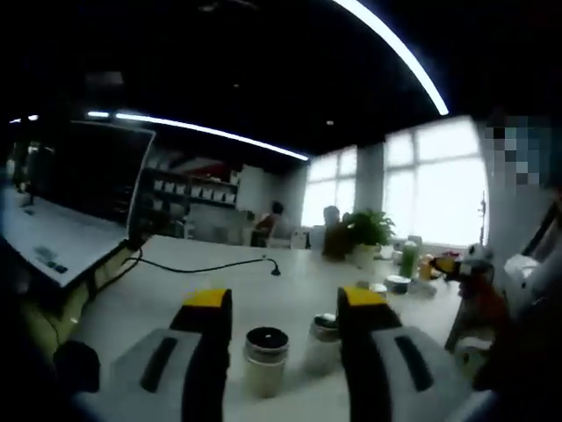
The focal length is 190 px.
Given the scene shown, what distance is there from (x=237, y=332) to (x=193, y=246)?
73.0cm

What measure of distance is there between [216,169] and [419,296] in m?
5.461

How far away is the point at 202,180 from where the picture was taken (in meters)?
4.802

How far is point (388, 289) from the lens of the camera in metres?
0.272

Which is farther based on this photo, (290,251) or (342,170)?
(342,170)

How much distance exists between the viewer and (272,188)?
19.496ft

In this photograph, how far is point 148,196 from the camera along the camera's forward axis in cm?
394.4

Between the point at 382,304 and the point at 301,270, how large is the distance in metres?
0.747

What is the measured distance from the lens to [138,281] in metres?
0.313

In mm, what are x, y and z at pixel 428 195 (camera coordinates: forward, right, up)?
(1991, 1984, 181)

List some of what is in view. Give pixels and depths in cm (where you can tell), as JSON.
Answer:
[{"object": "black cable", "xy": [206, 269]}, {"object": "green bottle", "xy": [408, 259], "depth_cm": 63.9}, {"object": "open laptop", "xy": [66, 211]}, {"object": "seasoning bottle", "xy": [266, 356], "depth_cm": 12.6}, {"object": "plant", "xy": [369, 230], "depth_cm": 103.1}, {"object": "white table", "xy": [167, 299], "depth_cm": 29.5}]

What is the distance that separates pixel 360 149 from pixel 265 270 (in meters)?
3.329

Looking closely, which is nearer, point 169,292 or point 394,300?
point 394,300

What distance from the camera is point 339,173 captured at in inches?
149.69

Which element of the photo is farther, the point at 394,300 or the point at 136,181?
the point at 136,181

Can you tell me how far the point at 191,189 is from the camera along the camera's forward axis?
463.0cm

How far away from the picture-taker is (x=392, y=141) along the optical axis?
8.645 ft

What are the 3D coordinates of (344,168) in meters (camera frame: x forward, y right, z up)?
(3.679, 1.244, 0.850)
